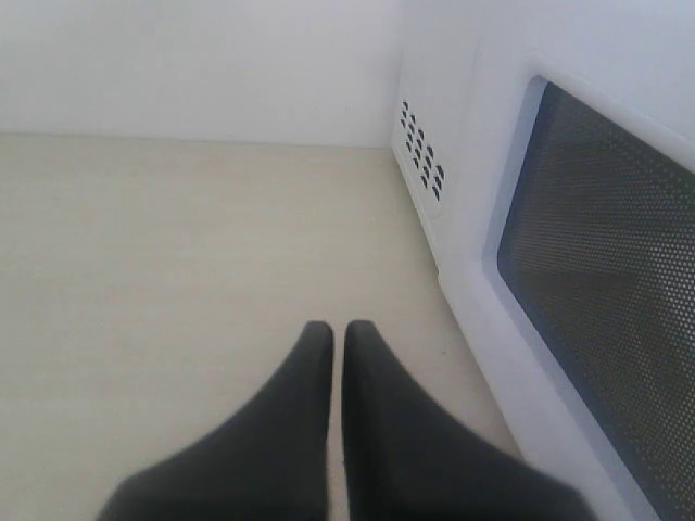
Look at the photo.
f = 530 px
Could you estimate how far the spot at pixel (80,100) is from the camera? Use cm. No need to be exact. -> 60 centimetres
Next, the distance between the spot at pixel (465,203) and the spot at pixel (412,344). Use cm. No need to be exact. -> 11 centimetres
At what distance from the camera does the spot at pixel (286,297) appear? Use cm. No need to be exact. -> 42 centimetres
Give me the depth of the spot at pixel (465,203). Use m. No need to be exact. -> 0.38 metres
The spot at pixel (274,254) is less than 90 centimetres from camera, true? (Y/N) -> Y
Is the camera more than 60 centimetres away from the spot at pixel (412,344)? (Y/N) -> N
